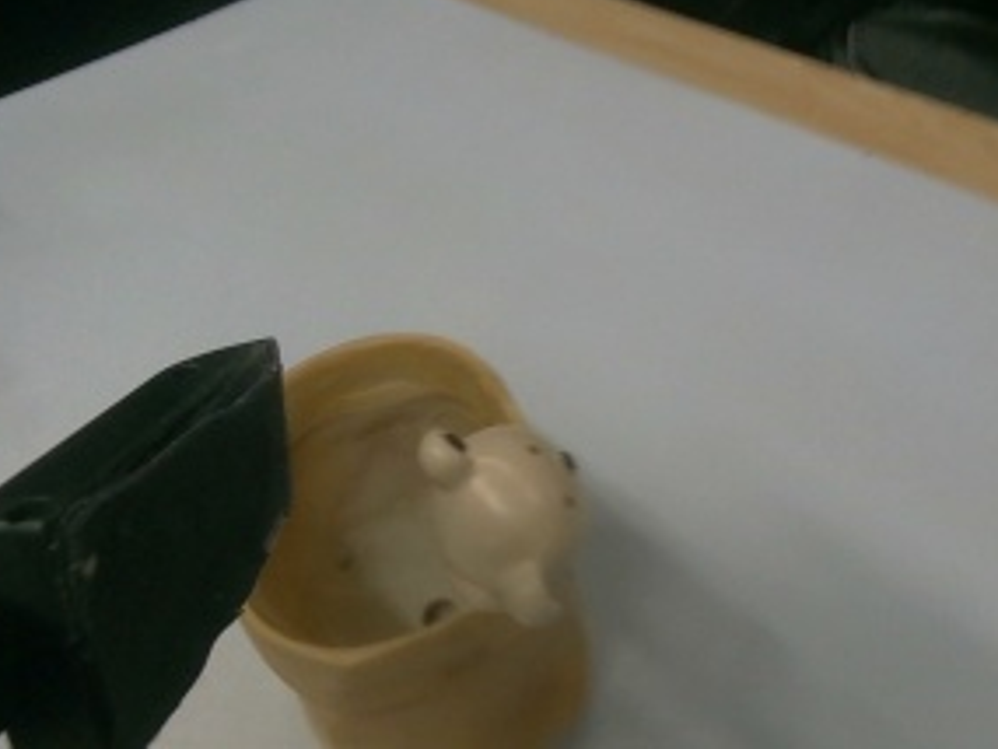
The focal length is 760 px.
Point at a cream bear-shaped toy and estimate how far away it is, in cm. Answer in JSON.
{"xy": [502, 502], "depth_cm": 12.3}
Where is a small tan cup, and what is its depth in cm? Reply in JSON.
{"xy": [411, 670], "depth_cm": 13.6}
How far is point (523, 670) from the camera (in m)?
0.155
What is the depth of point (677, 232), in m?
0.322
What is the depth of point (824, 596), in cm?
21.3
